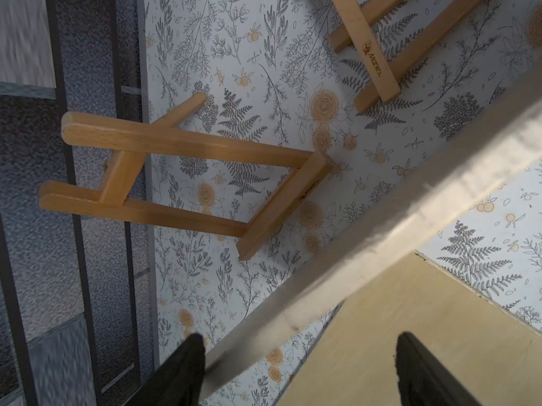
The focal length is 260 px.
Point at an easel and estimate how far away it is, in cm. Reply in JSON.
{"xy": [134, 139], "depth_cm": 20.3}
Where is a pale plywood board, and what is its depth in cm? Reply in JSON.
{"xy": [532, 383], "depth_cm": 32.0}
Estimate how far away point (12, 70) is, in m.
0.343
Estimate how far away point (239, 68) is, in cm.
39.2
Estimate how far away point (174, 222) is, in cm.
30.0
